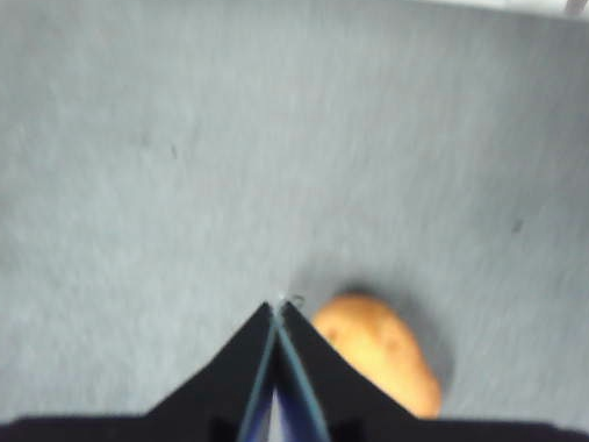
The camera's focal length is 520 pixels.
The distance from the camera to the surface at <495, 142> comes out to 0.36 m.
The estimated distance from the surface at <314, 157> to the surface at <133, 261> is 0.15 m.
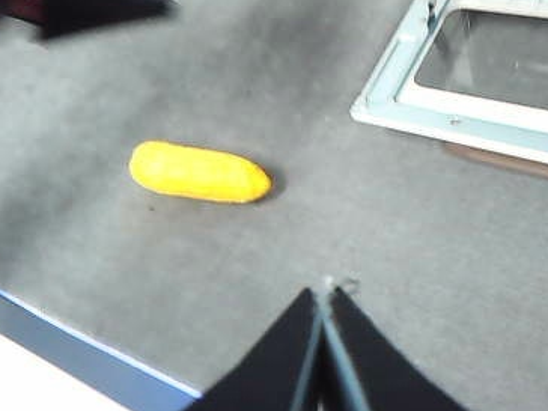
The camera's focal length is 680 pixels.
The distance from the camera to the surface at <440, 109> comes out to 0.50 m.
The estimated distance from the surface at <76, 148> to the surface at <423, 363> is 0.41 m.
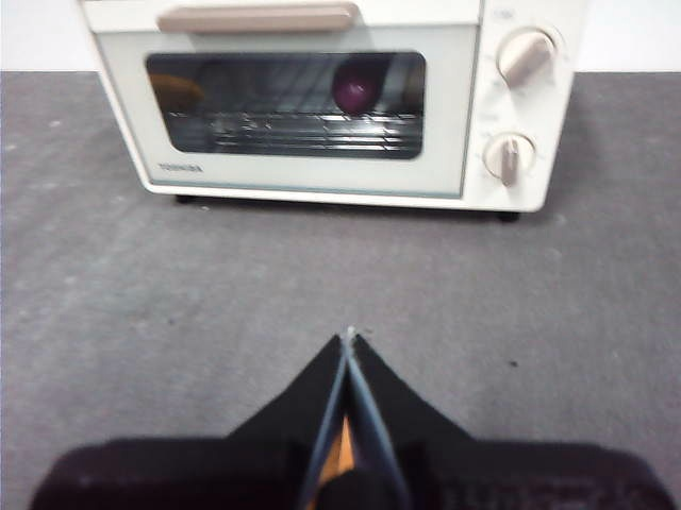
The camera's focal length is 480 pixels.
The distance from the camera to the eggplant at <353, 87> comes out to 0.36 m.
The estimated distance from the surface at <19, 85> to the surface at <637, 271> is 0.90 m.
